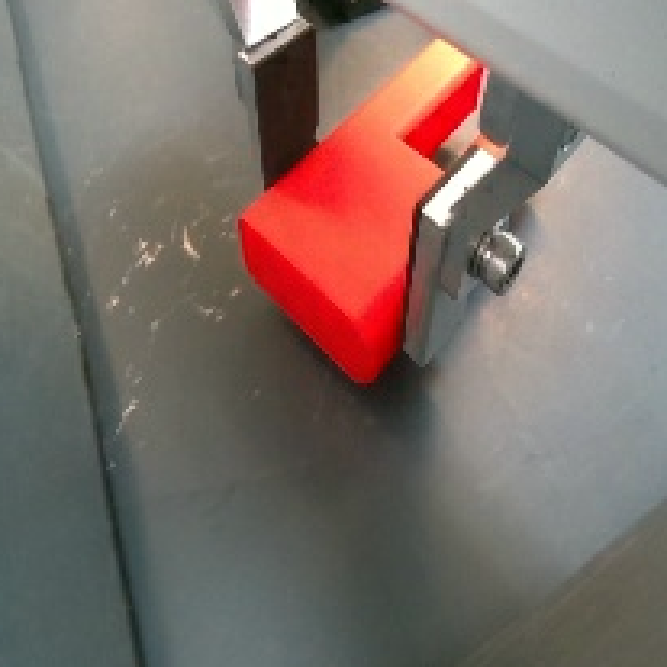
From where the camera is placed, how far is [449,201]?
0.112m

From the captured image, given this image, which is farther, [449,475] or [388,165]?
[388,165]

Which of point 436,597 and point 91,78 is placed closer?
point 436,597

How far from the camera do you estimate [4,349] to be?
128 mm

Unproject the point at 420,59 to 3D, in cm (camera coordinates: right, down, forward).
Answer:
(3.3, -7.8, 19.3)

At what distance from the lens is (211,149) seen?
203 millimetres

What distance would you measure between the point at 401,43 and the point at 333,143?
0.091 metres

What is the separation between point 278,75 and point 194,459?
86 mm

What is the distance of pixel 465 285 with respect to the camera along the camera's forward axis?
125mm

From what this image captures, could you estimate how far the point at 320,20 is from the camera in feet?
0.809

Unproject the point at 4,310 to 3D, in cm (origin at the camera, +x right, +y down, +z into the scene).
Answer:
(-9.0, -0.5, 13.5)

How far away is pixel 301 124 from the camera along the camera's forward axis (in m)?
0.161

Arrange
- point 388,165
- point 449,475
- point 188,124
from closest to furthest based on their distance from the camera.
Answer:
point 449,475 < point 388,165 < point 188,124

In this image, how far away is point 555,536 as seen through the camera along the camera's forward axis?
127 millimetres

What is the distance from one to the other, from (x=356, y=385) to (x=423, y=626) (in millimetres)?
54

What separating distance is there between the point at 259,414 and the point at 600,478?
0.095 m

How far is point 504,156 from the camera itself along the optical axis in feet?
0.375

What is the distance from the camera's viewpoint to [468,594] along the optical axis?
0.397 feet

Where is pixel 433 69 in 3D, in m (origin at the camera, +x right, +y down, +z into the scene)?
(0.037, -0.074, 0.189)

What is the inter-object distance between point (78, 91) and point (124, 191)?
63 millimetres

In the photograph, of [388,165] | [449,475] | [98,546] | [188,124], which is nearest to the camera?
[98,546]

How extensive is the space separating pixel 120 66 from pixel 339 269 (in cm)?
15.8

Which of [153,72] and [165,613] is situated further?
[153,72]
